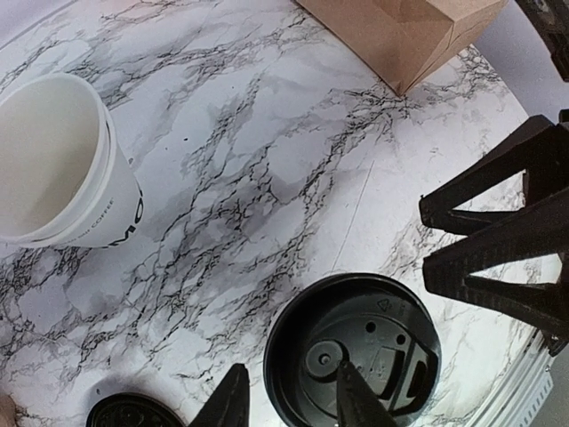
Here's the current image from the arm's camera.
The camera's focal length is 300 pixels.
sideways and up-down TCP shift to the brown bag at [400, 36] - 0.114 m to the right, 0.153 m up
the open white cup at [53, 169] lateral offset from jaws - 0.163 m to the left
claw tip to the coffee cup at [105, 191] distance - 0.119 m
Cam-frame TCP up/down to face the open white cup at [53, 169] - Up
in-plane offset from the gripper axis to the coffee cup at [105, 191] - 0.092 m to the left, 0.046 m up
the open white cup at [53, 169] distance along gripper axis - 0.097 m
